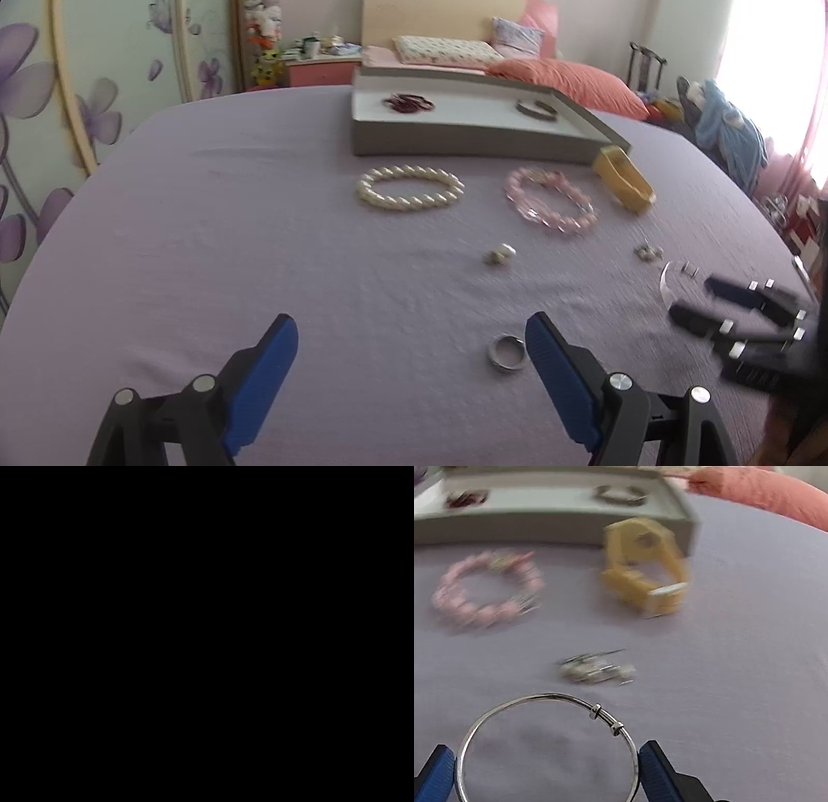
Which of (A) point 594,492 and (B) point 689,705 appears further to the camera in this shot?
(A) point 594,492

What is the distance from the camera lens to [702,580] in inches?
9.96

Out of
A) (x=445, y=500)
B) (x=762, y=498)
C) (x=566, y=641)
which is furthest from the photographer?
(x=762, y=498)

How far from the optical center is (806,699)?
0.173 m

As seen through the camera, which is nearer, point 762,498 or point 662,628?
point 662,628

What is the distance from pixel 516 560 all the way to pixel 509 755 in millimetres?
151

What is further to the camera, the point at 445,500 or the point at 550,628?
the point at 445,500

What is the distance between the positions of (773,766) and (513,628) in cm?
16.7

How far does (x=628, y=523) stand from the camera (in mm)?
228

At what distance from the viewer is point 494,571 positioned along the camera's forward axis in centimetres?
22.8

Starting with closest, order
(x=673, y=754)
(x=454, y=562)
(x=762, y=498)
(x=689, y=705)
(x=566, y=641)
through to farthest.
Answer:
(x=673, y=754), (x=689, y=705), (x=566, y=641), (x=454, y=562), (x=762, y=498)

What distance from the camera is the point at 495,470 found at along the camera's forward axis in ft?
1.288

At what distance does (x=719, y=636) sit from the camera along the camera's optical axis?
0.203 metres

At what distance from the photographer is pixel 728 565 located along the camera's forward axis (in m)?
0.282

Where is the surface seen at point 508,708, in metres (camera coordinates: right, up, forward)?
(-0.053, -0.036, 0.142)

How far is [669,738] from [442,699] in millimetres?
115

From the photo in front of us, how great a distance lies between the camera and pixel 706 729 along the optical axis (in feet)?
0.488

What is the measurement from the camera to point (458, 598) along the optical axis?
0.632 feet

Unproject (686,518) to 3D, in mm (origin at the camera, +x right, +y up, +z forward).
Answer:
(67, 111, 291)

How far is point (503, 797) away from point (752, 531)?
39.5 centimetres

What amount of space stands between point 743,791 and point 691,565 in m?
0.194

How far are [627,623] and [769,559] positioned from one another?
21.0 cm

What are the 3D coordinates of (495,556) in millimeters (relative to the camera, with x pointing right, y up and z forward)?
(-98, 64, 234)
